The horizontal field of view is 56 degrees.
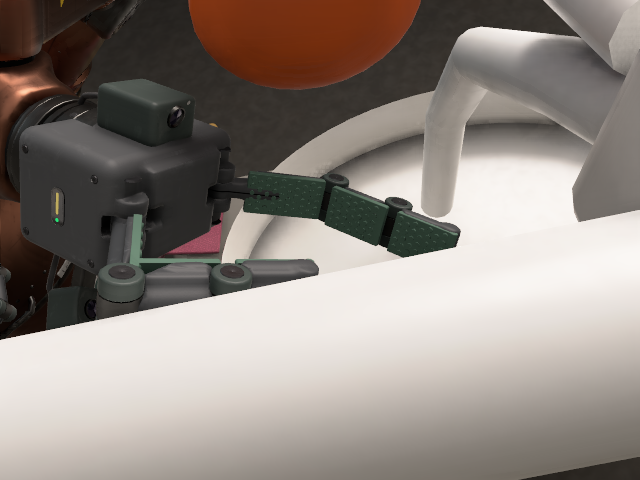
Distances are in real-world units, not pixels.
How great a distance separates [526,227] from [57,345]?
0.99m

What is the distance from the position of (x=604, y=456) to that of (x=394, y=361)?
70 millimetres

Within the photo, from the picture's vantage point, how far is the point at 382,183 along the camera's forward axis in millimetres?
1149

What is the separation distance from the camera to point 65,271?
102.8cm

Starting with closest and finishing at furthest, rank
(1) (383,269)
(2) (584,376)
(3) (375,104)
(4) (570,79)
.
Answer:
(2) (584,376) → (1) (383,269) → (4) (570,79) → (3) (375,104)

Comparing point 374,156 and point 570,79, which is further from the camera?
point 374,156

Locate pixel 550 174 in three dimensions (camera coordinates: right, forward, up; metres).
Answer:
(0.427, 1.115, 0.121)

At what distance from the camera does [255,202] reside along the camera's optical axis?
1.105ft

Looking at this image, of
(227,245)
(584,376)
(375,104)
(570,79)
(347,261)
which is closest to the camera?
(584,376)

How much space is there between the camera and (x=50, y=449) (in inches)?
6.59

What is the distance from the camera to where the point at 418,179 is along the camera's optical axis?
3.752 ft

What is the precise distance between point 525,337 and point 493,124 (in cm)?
108.3

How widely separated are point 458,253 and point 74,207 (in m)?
0.17

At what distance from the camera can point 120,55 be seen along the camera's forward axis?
2390 millimetres

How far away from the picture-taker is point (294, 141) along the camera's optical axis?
6.892ft

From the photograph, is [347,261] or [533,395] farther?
[347,261]

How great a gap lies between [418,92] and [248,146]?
0.63 meters

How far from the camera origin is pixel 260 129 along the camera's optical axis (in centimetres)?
214.2

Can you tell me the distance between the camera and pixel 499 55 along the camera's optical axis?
482 millimetres

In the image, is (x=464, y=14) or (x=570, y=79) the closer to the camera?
(x=570, y=79)

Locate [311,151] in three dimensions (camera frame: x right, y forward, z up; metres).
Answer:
(-0.015, 1.085, 0.159)

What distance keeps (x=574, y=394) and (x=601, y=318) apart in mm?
22

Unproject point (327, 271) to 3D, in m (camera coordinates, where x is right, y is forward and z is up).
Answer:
(0.013, 1.081, -0.057)
